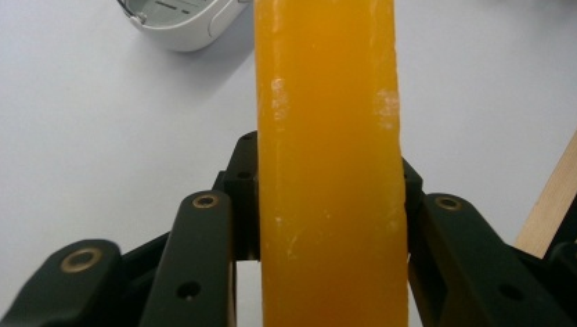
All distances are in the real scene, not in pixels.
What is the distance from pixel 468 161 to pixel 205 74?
0.224 m

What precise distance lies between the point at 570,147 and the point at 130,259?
31.6 centimetres

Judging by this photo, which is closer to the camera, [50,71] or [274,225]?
[274,225]

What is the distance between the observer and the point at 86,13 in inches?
10.57

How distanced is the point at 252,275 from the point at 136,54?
0.678 feet

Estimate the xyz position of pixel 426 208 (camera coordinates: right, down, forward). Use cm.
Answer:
(3.5, 1.1, 7.4)

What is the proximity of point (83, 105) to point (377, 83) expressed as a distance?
10.00 inches

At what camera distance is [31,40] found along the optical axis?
259 mm

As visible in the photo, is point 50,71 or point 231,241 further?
point 50,71

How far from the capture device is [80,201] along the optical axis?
220 mm

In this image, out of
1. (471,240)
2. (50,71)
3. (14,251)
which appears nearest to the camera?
(471,240)

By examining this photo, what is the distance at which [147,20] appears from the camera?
0.215 m

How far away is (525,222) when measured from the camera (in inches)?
8.67

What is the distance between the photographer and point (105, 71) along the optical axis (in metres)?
0.252

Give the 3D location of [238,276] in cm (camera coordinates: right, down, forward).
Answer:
(-3.4, 7.8, 20.6)

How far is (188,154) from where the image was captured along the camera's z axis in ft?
0.760

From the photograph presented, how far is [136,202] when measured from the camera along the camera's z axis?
0.722 feet

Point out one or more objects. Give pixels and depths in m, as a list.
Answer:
- sponge (330, 164): 0.072 m
